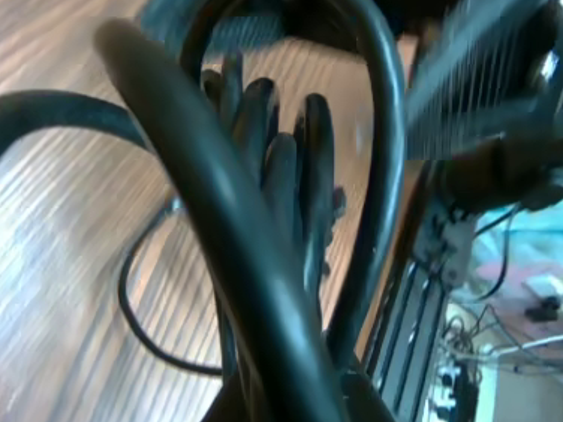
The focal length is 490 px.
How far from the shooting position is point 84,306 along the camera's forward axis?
29.4 centimetres

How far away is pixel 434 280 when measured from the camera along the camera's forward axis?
42.8 centimetres

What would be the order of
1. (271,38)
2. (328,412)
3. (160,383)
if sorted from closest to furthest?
1. (328,412)
2. (271,38)
3. (160,383)

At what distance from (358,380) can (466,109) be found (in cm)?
8.9

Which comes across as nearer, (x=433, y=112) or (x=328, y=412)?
(x=328, y=412)

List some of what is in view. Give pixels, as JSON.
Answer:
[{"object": "cables", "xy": [256, 205]}]

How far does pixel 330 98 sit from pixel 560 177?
0.208 m

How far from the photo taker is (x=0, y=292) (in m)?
0.273

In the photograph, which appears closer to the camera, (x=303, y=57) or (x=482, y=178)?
(x=482, y=178)

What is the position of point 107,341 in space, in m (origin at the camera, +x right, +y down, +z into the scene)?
(-0.102, 0.077, 0.296)

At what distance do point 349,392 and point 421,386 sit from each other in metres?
0.356

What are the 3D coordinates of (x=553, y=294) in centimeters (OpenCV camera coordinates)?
(86.9, 26.6, 151.3)

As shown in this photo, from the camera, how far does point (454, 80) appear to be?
12.1 cm

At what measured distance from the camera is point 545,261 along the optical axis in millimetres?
1437

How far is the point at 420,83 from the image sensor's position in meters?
0.113

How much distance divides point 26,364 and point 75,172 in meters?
0.114

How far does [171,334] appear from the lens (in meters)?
0.318

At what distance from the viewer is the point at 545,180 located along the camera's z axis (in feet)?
1.179
